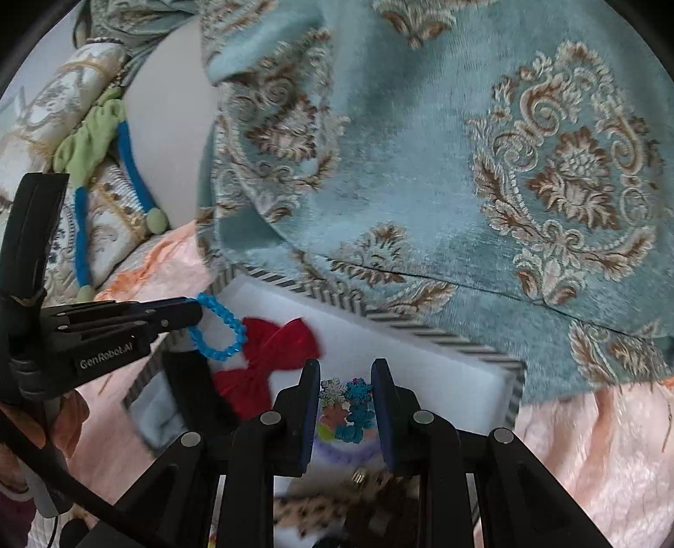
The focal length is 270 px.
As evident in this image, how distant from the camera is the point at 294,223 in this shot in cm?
32.2

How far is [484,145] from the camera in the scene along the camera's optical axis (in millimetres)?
182

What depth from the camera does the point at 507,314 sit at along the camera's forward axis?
0.208 m

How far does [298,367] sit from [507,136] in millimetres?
275

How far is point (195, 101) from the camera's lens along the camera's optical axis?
0.342 meters

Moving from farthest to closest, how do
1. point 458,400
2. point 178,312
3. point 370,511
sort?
point 458,400 > point 178,312 > point 370,511

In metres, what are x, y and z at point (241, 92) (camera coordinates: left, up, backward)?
(0.109, 0.211, -0.239)

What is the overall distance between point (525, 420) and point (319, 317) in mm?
222

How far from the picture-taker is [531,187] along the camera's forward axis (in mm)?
171

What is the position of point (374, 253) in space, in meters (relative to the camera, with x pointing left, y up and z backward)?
(-0.038, 0.021, -0.270)

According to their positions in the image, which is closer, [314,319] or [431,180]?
[431,180]

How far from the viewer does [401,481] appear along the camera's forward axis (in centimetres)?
13.2

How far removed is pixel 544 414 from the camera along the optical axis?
0.147 metres

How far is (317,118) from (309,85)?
0.160 feet

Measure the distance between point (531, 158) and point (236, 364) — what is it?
1.094ft

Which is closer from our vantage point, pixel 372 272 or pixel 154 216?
pixel 372 272

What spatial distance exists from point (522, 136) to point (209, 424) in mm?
358

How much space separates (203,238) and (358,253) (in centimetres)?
24.1

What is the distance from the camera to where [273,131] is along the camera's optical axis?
11.14 inches

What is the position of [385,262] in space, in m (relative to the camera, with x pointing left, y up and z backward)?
(-0.049, 0.012, -0.263)

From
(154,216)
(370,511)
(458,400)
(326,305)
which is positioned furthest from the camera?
(154,216)

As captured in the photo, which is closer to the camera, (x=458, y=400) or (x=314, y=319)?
(x=458, y=400)

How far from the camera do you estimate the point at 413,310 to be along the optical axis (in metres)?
0.237
